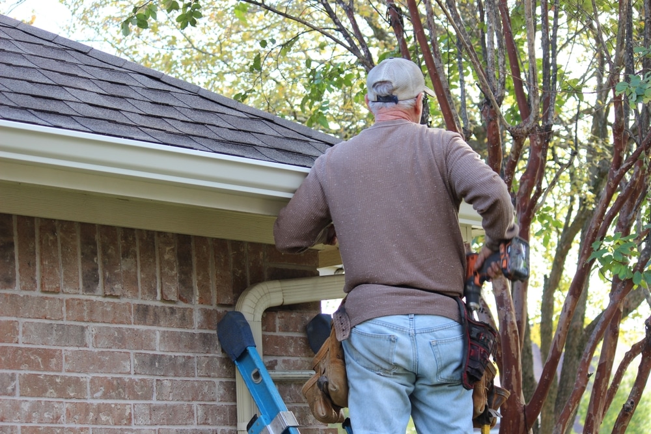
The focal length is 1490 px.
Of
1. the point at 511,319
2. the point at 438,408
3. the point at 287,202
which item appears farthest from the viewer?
the point at 511,319

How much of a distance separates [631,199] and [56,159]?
6275mm

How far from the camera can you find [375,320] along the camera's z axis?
17.2 ft

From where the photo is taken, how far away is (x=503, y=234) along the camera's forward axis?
17.7 feet

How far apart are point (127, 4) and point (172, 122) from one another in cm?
1703

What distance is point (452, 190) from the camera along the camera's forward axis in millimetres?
5470

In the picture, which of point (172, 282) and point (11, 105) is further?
point (172, 282)

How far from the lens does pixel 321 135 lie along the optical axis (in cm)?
832

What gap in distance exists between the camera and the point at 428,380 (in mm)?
5224

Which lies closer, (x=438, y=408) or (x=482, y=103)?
(x=438, y=408)

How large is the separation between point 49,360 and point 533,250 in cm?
1723

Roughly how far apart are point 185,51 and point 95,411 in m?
18.6

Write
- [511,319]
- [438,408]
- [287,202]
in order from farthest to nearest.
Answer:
[511,319]
[287,202]
[438,408]

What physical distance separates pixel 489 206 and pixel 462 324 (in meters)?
0.43

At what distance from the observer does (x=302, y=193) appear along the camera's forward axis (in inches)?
234

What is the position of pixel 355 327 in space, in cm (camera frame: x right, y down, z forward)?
(11, 39, 532)

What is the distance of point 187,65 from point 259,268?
17356 millimetres

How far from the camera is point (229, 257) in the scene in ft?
23.1

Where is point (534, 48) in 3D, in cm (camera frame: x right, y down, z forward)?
(127, -102, 905)

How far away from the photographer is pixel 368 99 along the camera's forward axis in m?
5.85

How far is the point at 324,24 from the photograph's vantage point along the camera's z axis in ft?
70.9

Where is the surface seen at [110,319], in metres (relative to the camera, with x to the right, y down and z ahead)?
(-0.90, 0.43, 6.28)

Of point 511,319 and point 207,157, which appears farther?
point 511,319
